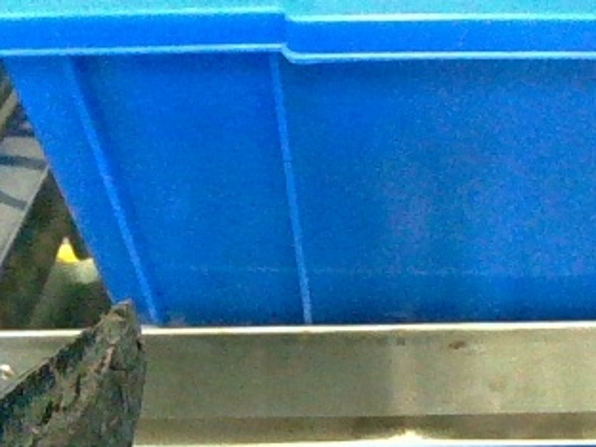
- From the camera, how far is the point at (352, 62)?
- 232 millimetres.
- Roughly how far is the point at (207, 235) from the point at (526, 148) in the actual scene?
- 125 millimetres.
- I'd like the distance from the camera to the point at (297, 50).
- 218 millimetres.
